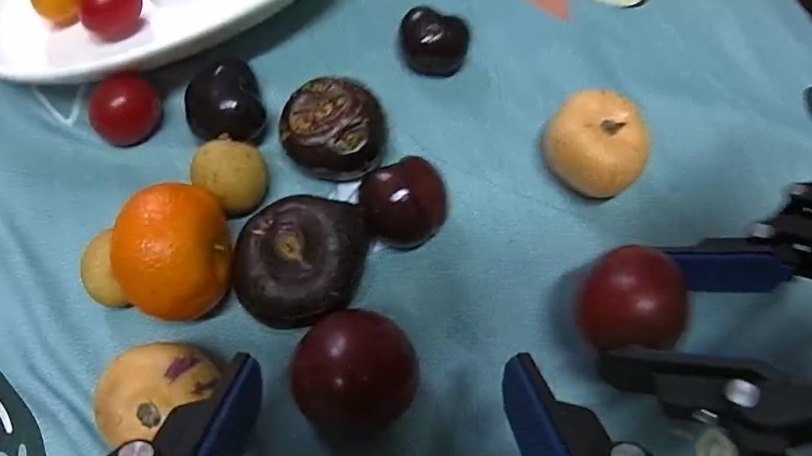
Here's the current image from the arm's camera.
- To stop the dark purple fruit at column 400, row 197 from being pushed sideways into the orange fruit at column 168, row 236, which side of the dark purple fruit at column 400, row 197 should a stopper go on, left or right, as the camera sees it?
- Left
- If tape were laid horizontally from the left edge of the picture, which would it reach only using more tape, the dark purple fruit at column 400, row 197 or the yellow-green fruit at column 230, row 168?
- The dark purple fruit
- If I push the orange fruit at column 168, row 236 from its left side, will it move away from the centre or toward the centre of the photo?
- Toward the centre
